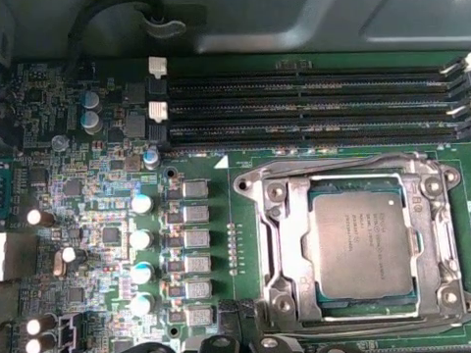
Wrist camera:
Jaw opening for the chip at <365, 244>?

0.043 m

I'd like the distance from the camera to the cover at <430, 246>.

0.163 m

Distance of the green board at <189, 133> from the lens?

0.176 m

